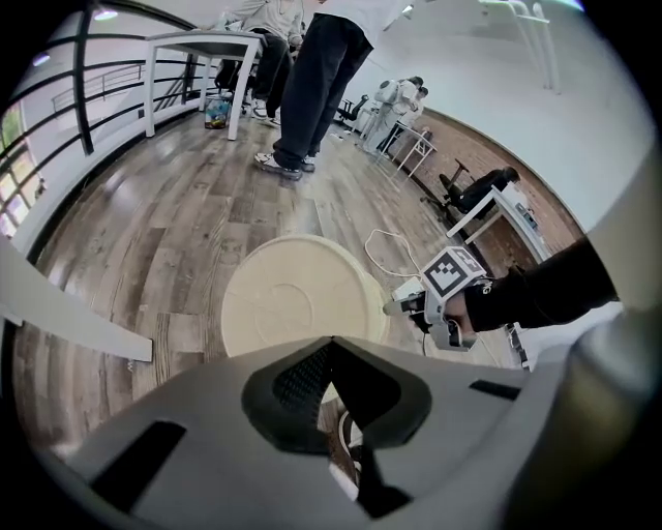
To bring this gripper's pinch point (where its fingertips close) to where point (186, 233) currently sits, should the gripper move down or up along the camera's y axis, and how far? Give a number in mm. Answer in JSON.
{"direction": "up", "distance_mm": 149}

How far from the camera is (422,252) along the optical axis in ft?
3.354

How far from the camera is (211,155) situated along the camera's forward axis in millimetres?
675

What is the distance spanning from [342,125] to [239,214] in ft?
16.584

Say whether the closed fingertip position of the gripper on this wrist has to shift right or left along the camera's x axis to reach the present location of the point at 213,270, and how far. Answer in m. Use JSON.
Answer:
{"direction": "left", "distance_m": 0.349}

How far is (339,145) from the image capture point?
1.917 meters

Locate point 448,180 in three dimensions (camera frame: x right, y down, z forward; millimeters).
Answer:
(1581, -1097, 1652)

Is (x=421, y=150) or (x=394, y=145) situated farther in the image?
(x=394, y=145)

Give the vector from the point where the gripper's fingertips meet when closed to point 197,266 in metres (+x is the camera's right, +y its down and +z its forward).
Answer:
(-0.398, -0.041, 0.264)

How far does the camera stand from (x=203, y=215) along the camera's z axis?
0.467 metres

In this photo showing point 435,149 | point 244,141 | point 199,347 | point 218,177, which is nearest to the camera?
point 199,347

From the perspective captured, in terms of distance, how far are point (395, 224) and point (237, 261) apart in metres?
1.039

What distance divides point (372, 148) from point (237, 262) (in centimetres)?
331.4

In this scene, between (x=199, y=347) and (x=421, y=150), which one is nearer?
(x=199, y=347)

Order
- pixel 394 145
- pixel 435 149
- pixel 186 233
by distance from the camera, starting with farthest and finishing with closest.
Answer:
pixel 394 145 → pixel 435 149 → pixel 186 233

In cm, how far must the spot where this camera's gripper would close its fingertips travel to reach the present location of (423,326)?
26.1

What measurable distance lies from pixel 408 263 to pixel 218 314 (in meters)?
0.908

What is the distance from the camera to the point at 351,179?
1223mm

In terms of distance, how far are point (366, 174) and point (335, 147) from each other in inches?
25.88

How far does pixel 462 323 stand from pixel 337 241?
56.4 centimetres

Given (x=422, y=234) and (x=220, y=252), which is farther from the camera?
(x=422, y=234)

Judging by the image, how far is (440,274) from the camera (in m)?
0.214

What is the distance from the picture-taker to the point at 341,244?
69.2 centimetres

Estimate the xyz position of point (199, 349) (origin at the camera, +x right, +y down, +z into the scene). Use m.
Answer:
(-0.310, 0.206, 0.274)

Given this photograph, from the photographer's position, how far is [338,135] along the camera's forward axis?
2.464 m

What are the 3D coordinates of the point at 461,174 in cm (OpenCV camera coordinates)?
(216.9, -145.3, 191.1)

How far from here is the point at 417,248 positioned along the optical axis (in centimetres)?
101.3
